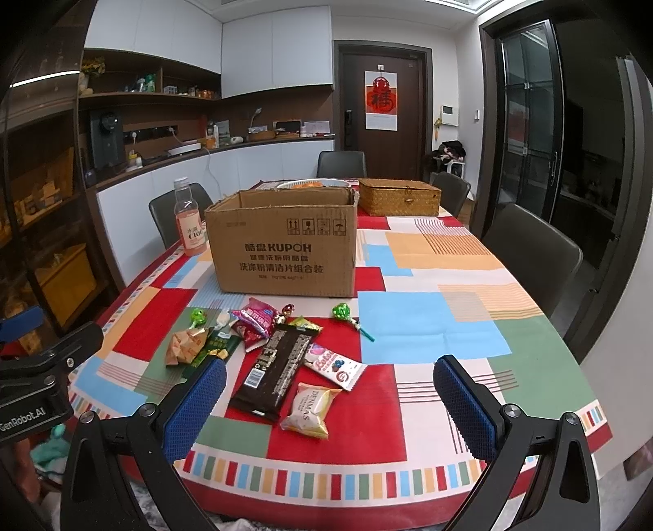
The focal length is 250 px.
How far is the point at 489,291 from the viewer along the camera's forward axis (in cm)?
40.8

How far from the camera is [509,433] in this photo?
0.051 m

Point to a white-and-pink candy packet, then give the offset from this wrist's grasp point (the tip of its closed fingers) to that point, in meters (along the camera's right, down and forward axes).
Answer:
(337, 366), offset (0.007, 0.061, 0.149)

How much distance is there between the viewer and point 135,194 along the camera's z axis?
886 millimetres

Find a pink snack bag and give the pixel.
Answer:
(255, 323)

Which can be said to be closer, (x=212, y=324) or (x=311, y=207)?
(x=311, y=207)

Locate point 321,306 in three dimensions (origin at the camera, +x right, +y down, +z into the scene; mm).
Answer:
(-13, 38, 387)

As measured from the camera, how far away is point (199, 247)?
0.559 m

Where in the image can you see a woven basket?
[398,196]

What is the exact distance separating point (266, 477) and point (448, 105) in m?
2.824

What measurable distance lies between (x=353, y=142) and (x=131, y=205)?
2.146 m

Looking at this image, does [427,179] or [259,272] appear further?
[427,179]

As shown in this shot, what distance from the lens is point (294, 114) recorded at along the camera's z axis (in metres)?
1.998

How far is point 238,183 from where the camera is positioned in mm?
2060

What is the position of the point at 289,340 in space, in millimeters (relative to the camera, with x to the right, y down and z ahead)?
(-49, 70, 293)

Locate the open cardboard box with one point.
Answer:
(286, 249)

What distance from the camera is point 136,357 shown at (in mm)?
282

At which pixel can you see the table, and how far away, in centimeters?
[429,294], 40.7 centimeters

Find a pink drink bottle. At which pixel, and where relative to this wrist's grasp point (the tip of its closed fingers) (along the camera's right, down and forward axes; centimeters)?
[189, 225], offset (-33.5, -16.9, 38.9)

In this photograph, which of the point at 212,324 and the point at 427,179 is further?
the point at 427,179

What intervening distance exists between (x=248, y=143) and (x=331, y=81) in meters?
0.914

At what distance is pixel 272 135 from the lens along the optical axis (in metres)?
1.980

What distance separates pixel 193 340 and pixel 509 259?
0.748 m
